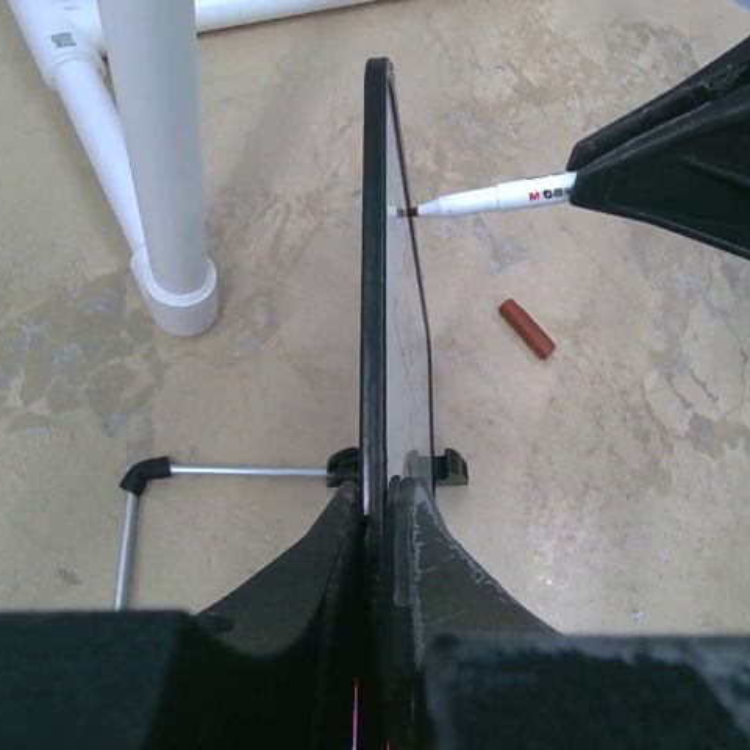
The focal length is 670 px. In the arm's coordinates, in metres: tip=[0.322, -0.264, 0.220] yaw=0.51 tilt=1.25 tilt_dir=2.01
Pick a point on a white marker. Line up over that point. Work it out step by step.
White marker: pixel (539, 191)
Spot straight below the gripper: (324, 587)
Gap right in the picture ≈ 0.055 m
Gap up in the picture ≈ 0.113 m
Picture right, in the arm's axes = (cos(yaw), sin(yaw)) = (cos(0.51), sin(0.51)) = (0.873, 0.488)
Picture up, in the arm's axes = (-sin(yaw), cos(yaw)) = (-0.488, 0.873)
Move = gap right × picture right + gap up × picture up = 0.055 × (0.873, 0.488) + 0.113 × (-0.488, 0.873) = (-0.007, 0.125) m
New position = tip + move = (0.322, -0.264) + (-0.007, 0.125) = (0.315, -0.139) m
Distance to move = √((-0.007)² + 0.125²) = 0.125 m
Lined up before moving (within 0.02 m)? 0.125 ≥ 0.02, so no
